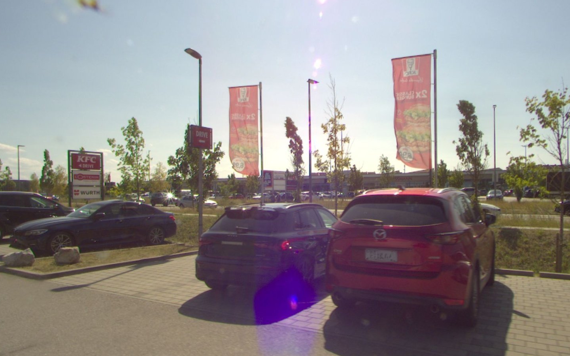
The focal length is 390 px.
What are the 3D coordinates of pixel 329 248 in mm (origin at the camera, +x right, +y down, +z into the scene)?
(558, 854, 4828)

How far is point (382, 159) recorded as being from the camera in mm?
43515

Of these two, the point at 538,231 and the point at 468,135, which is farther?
the point at 468,135

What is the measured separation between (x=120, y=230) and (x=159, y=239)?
1.41 m

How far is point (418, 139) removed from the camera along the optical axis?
13.9 meters

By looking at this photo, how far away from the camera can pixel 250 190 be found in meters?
59.2

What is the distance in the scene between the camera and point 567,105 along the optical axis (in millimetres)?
11180

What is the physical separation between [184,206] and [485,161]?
90.2 feet

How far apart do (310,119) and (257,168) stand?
4454 millimetres

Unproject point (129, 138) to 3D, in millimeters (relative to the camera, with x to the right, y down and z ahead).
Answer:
(-8727, -2102, 22257)

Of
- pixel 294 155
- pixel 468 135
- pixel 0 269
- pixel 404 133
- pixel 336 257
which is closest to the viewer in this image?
pixel 336 257

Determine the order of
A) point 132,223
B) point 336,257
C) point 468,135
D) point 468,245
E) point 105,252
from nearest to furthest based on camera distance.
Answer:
point 468,245 → point 336,257 → point 105,252 → point 132,223 → point 468,135

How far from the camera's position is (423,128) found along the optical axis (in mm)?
13875

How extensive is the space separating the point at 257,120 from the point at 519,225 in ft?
42.5

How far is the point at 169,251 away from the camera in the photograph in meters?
10.7

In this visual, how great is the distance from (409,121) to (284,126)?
1312 cm

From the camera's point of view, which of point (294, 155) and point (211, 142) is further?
point (294, 155)

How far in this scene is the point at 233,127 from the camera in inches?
698

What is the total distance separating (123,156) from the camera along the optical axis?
22.4 metres

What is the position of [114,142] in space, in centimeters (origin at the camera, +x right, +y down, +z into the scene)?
(-964, -195, 2251)

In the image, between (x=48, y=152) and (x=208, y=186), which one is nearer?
(x=208, y=186)

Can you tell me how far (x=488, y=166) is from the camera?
19.6 m

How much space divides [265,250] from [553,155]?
9620 mm
